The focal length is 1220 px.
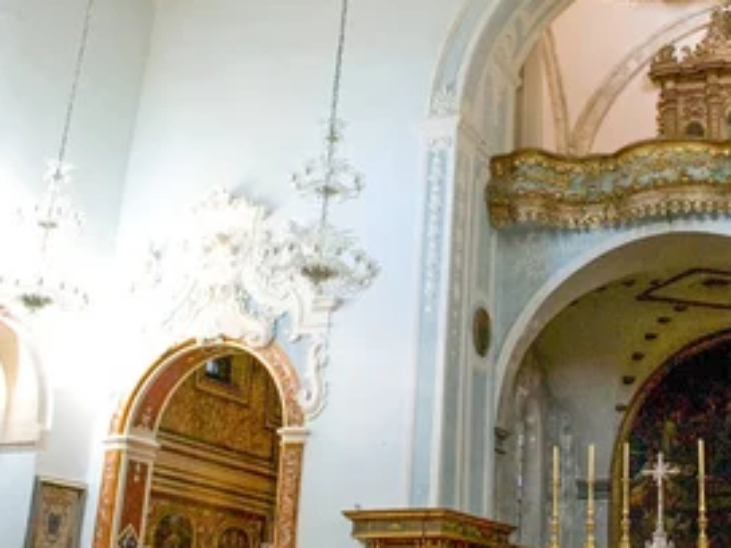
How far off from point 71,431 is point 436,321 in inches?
174

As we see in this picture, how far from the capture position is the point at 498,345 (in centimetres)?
1430

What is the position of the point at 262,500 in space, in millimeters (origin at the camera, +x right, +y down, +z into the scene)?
(-1469, 3257, 18067)

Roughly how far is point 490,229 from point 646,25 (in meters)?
6.94

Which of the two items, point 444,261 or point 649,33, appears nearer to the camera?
point 444,261

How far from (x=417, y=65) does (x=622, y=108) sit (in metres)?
5.91

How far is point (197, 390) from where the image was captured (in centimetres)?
1641

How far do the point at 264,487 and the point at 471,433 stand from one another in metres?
5.49

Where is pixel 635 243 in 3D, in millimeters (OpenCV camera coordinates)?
(3130, -354, 13999)

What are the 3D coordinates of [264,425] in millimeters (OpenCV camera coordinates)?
(-1466, 2225, 18407)

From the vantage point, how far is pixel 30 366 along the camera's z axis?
45.9ft

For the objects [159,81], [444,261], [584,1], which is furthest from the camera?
[584,1]

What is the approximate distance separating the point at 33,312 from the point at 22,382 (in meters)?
2.30

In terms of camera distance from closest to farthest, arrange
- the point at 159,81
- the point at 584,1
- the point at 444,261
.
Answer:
the point at 444,261 < the point at 159,81 < the point at 584,1

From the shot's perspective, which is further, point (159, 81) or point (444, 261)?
point (159, 81)

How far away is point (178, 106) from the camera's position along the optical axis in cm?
1590

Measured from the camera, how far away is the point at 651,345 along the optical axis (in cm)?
1761

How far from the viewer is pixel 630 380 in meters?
17.6

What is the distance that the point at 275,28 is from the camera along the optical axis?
1574 centimetres

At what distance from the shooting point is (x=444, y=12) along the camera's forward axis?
48.1 feet

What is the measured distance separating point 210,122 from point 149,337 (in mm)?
2835

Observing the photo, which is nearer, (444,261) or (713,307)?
(444,261)

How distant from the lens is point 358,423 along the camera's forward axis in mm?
13472
